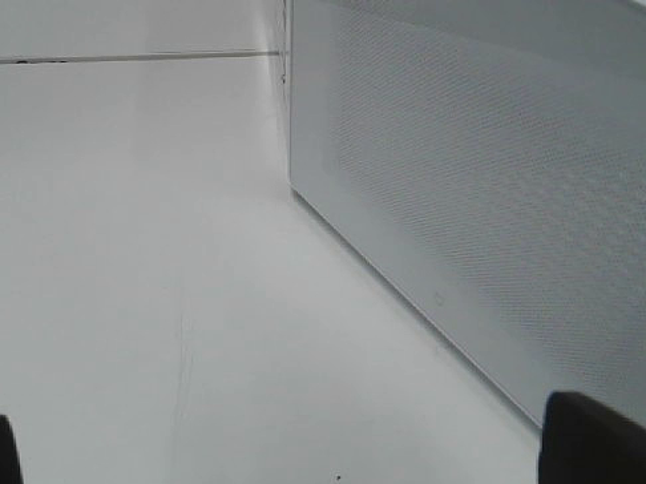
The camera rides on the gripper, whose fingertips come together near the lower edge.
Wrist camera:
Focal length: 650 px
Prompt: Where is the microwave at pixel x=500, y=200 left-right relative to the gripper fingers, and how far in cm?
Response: Around 11.8 cm right.

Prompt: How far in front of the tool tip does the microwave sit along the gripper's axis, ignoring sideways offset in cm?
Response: It's 24.0 cm.

